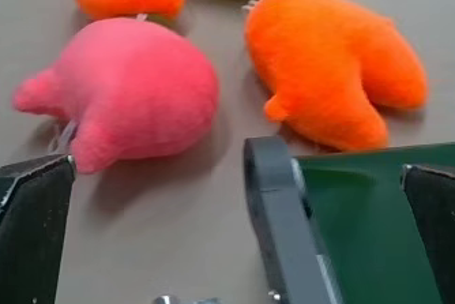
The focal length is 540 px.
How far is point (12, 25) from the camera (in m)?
0.370
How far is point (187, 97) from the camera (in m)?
0.263
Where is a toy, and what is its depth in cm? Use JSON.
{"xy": [330, 59], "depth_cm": 28.2}
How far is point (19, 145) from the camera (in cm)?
30.2
